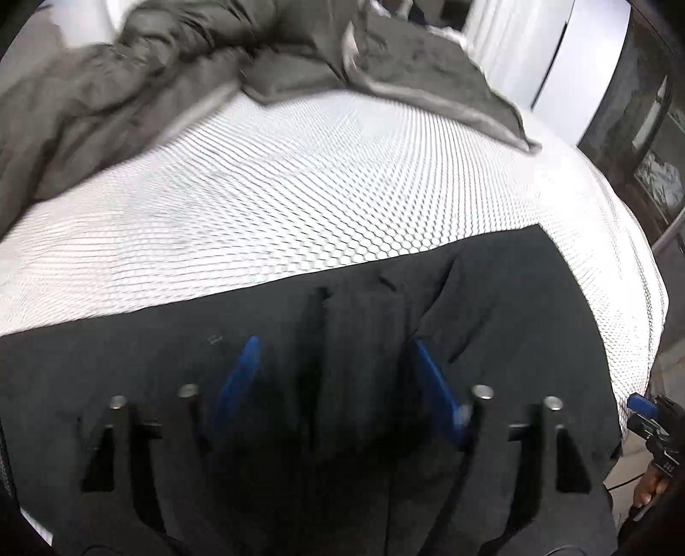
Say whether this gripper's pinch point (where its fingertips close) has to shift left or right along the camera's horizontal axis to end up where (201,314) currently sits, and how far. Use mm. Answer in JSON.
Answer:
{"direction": "left", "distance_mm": 110}

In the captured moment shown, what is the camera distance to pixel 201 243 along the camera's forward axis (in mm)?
236

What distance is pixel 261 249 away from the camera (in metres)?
0.237

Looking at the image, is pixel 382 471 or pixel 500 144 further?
pixel 500 144

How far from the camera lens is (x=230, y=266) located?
224 millimetres

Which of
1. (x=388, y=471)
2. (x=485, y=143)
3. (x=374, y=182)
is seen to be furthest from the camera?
(x=485, y=143)

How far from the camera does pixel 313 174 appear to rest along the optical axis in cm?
30.2

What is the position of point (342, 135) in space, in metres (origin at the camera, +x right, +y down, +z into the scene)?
(0.014, -0.213, 0.365)

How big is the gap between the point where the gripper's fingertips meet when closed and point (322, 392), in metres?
0.065

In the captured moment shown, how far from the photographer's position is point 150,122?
1.007ft

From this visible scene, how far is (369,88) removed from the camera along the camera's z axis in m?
0.454

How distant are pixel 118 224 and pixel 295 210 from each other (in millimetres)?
227

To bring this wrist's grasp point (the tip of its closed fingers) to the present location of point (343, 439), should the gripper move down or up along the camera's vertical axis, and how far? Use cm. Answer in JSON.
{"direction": "down", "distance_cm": 7.7}

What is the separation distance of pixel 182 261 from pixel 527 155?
70.9 cm

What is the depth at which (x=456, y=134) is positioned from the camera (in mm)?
430

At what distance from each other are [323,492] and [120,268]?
27.5cm

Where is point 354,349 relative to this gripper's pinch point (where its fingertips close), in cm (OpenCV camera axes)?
(1.6, 1.9, 5.7)

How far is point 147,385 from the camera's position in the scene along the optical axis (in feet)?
0.532

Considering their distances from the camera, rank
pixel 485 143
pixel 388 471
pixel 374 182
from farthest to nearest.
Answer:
pixel 485 143, pixel 374 182, pixel 388 471

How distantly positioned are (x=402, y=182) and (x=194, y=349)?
29.1 centimetres

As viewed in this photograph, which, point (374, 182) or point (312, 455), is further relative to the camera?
point (374, 182)

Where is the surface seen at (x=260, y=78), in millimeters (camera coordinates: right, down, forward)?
(-146, -396, 411)

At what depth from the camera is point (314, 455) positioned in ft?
0.489

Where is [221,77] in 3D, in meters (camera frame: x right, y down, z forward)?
(-0.218, -0.388, 0.378)

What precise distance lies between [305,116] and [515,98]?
215.9 cm

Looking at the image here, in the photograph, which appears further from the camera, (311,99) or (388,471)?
(311,99)

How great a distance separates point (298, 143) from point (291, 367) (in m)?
0.304
